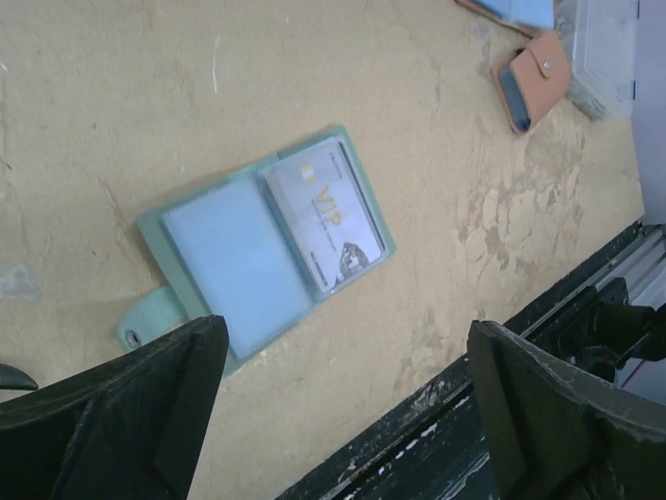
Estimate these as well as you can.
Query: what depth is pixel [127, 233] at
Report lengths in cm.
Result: 24.6 cm
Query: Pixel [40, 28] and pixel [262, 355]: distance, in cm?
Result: 20.9 cm
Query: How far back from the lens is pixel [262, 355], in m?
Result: 0.289 m
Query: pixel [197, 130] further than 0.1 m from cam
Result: Yes
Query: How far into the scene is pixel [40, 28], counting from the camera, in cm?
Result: 22.8 cm
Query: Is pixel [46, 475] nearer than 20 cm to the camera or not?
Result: Yes
